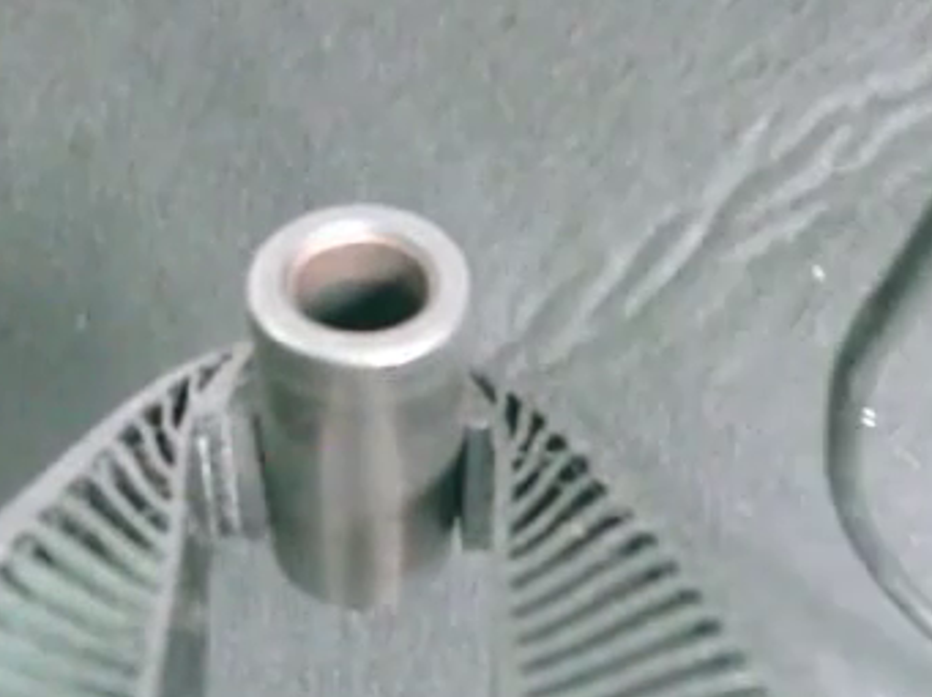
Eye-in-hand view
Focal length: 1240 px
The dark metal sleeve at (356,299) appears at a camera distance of 4.6 inches.
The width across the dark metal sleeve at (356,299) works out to 0.7 inches.
